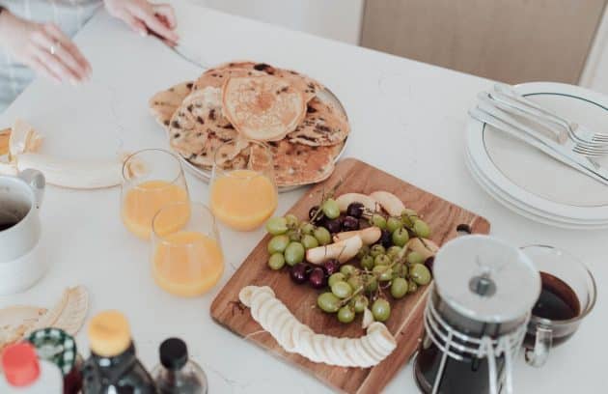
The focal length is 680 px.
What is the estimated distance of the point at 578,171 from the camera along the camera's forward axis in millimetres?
1251

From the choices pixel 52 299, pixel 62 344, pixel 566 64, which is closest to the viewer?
pixel 62 344

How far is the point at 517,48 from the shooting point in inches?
101

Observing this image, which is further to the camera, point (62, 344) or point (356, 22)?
point (356, 22)

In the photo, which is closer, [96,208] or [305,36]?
[96,208]

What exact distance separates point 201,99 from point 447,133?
1.62ft

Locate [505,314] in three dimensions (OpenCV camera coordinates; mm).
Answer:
(212, 124, 716)

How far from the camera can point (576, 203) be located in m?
1.19

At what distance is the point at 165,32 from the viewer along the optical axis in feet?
5.06

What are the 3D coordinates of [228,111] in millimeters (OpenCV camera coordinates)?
(-142, -160, 1274)

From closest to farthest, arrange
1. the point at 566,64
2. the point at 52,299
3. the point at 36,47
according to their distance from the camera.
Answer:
the point at 52,299 → the point at 36,47 → the point at 566,64

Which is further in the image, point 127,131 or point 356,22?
point 356,22

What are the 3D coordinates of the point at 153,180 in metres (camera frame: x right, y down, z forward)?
(-0.25, -0.03, 1.14)

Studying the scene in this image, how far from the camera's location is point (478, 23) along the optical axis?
2.56 metres

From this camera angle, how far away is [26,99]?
4.51 ft

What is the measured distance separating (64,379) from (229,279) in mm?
364

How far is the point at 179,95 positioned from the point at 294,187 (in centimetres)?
33

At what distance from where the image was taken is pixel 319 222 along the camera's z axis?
1.13 meters

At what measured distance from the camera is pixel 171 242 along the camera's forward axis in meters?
0.98

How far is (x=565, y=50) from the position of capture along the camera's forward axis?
8.23ft

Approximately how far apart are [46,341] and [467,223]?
2.30 feet

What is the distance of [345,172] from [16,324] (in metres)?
0.60

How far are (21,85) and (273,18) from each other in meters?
1.29
